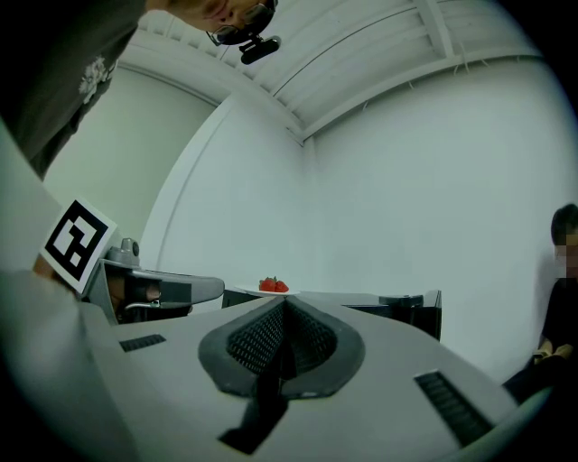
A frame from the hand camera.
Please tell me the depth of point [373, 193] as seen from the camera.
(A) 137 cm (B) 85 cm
(B)
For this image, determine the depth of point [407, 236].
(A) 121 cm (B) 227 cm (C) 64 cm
(C)
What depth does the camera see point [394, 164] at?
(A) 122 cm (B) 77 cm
(B)
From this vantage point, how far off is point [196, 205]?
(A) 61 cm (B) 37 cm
(A)
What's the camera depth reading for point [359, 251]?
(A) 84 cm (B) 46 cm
(A)
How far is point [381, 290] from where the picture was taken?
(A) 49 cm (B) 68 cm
(B)
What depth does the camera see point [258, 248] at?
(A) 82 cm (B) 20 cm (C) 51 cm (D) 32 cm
(A)
